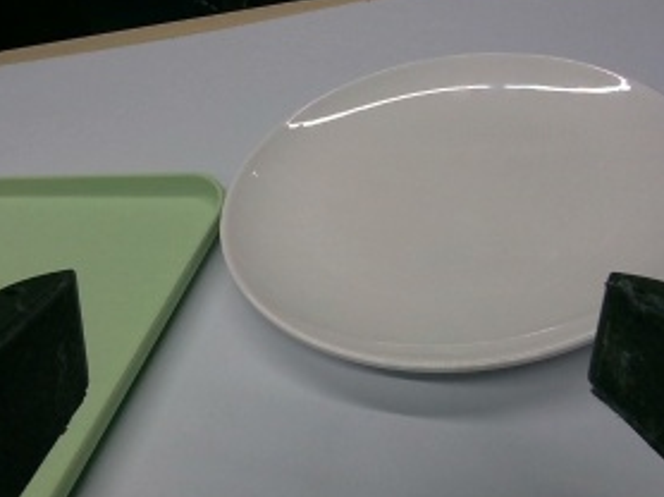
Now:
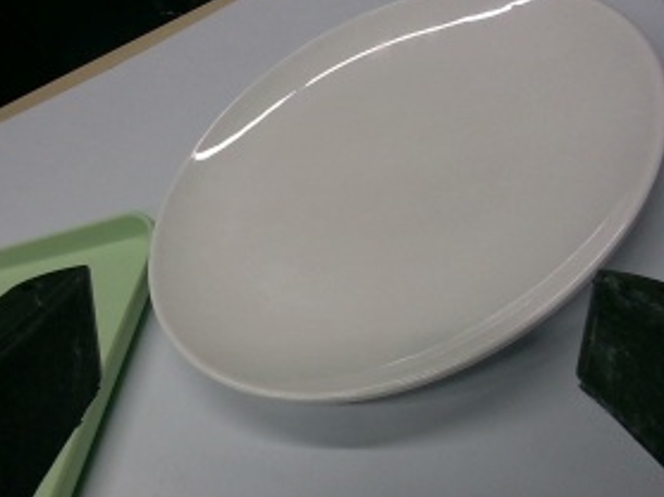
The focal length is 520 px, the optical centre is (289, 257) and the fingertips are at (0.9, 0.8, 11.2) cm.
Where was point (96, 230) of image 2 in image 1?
[153, 182]
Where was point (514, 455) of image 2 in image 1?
[551, 441]
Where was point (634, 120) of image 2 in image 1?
out of view
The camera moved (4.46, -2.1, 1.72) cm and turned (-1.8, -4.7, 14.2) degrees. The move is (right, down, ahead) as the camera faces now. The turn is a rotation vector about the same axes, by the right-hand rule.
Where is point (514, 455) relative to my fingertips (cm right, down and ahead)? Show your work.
Same point in image 1: (551, 441)
Lens distortion: small
With the camera's turn undone = (551, 441) rotated by (1.8, 4.7, -14.2) degrees = (641, 354)
Shift in x = 641 - 514 = 127 px
Pixels from centre = 641 - 289 = 352 px
Depth = (focal length · move right - pixels from centre · move ahead) / shift = (520 · 4.46 - 352 · 1.72) / 127 = (2319.2 - 605.44) / 127 = 1713.76 / 127 = 13.5 cm
Right of the camera = (x - centre x) · depth / focal length = (514 - 289) · 13.5 / 520 = 5.8 cm
Down from the camera = (y - centre y) · depth / focal length = (455 - 257) · 13.5 / 520 = 5.1 cm
From the fingertips = (right, down, depth) - fingertips = (5.8, 5.1, 13.5) - (0.9, 0.8, 11.2) = (4.9, 4.3, 2.3) cm
Is that point where the fingertips would close? no
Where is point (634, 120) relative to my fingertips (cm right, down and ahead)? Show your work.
Same point in image 1: out of view, so can't triangulate
Depth by eye ≈ 15.7 cm
Right of the camera = (x - centre x) · depth / focal length = (634 - 289) · 15.7 / 520 = 10.4 cm
Down from the camera = (y - centre y) · depth / focal length = (120 - 257) · 15.7 / 520 = -4.1 cm
From the fingertips = (right, down, depth) - fingertips = (10.4, -4.1, 15.7) - (0.9, 0.8, 11.2) = (9.5, -4.9, 4.5) cm
Is that point where the fingertips would close? no
